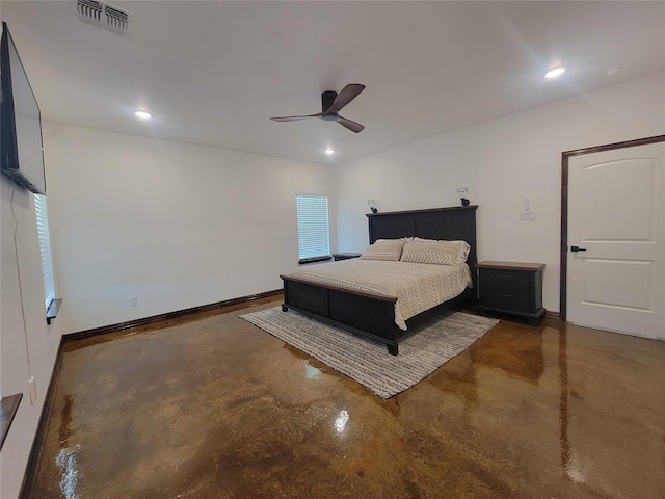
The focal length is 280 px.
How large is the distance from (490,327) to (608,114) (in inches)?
103

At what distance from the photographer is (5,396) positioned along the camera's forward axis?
1.19 m

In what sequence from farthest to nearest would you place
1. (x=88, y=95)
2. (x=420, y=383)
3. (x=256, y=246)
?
(x=256, y=246) > (x=88, y=95) > (x=420, y=383)

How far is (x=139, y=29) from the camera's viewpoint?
1.82m

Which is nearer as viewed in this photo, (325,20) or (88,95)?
(325,20)

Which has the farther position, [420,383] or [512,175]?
[512,175]

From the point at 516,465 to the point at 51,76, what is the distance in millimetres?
4272

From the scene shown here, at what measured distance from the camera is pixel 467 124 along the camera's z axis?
389 centimetres

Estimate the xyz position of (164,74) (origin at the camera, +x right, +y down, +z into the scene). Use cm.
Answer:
(-142, -148, 233)

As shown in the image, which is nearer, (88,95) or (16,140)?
(16,140)

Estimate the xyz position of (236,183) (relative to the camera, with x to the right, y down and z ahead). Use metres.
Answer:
(-1.65, -1.13, 4.73)

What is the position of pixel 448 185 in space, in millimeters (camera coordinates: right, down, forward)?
(1799, -992, 4285)

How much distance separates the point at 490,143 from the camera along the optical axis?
3795mm

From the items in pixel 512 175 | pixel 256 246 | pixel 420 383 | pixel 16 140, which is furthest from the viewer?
pixel 256 246

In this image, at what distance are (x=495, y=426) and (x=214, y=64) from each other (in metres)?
3.28

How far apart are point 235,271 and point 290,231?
133 centimetres

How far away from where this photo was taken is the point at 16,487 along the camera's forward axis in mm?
1239

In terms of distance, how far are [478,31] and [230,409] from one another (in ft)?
10.6

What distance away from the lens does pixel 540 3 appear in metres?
1.74

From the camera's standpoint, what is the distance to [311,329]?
3.43m

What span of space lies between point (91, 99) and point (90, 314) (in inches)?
99.6

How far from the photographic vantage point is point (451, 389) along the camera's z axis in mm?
2107

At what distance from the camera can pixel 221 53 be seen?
6.86 ft
